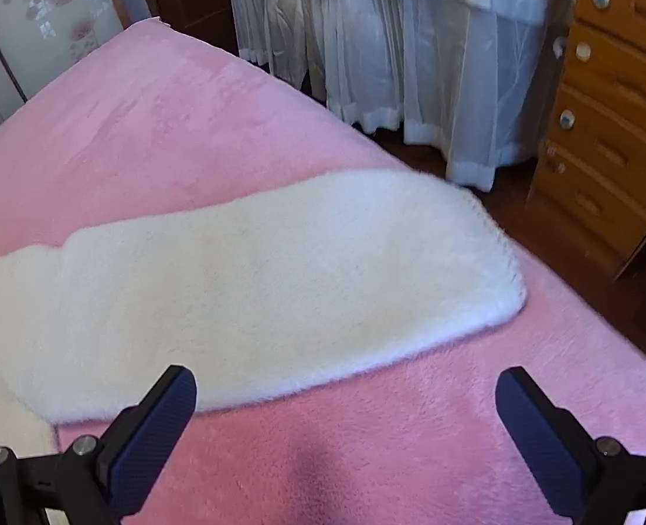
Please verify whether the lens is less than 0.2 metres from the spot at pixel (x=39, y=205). No.
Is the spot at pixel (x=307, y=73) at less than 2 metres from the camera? Yes.
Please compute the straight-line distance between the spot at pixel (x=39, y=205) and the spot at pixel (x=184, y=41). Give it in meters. 0.450 metres.
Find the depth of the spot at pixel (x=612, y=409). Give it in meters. 0.130 metres.
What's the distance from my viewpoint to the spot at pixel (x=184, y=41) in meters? 0.603 metres.
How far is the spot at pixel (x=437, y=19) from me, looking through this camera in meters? 0.636 metres.
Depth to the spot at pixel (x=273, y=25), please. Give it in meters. 1.112 metres.
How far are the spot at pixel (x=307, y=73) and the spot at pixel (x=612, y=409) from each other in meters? 1.275 metres.
